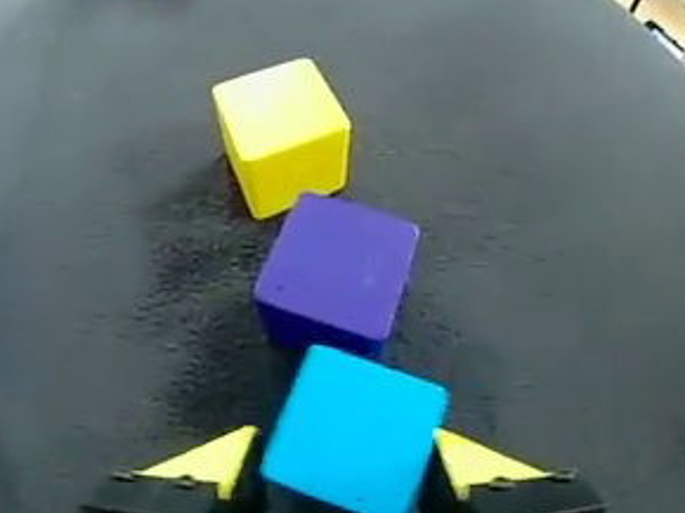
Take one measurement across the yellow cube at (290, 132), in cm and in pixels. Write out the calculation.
True size ≈ 3.3 cm
Endpoints: (228, 157), (345, 112)
Size in pixels = √((345 - 228)² + (157 - 112)²) = 125 px
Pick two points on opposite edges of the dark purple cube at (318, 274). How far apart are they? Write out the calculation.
True size ≈ 3.1 cm
Endpoints: (267, 257), (399, 301)
Size in pixels = √((399 - 267)² + (301 - 257)²) = 139 px
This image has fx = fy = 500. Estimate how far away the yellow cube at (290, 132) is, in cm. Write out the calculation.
Distance = focal length · true size / size in pixels = 500 · 3.3 / 125 = 13.2 cm
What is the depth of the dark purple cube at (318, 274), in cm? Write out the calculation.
Distance = focal length · true size / size in pixels = 500 · 3.1 / 139 = 11.2 cm
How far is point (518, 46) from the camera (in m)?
0.192
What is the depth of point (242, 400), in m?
0.125
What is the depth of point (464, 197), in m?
0.156
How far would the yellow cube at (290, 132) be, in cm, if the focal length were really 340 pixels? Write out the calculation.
Distance = focal length · true size / size in pixels = 340 · 3.3 / 125 = 9.0 cm
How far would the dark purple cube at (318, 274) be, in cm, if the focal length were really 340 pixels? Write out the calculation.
Distance = focal length · true size / size in pixels = 340 · 3.1 / 139 = 7.6 cm
